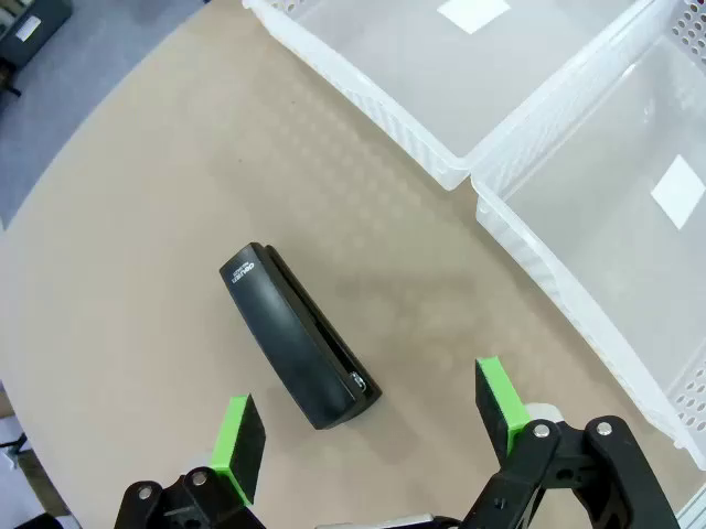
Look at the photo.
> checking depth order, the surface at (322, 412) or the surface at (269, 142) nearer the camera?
surface at (322, 412)
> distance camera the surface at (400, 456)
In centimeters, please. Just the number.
23.4
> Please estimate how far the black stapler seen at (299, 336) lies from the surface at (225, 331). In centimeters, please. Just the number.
8.0
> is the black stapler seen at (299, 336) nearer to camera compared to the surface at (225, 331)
yes
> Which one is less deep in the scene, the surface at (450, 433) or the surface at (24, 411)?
surface at (450, 433)
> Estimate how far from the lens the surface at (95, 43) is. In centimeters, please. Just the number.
149.2
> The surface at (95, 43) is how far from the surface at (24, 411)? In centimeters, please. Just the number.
203.5
